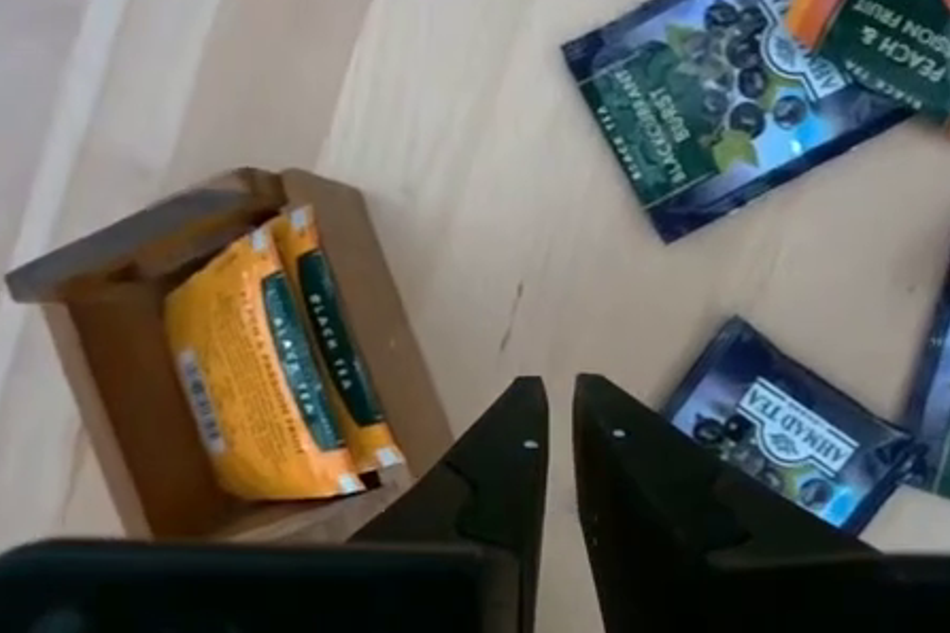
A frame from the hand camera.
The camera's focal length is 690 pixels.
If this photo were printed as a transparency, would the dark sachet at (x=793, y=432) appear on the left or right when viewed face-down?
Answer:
left
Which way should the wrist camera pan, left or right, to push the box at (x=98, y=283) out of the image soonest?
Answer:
right
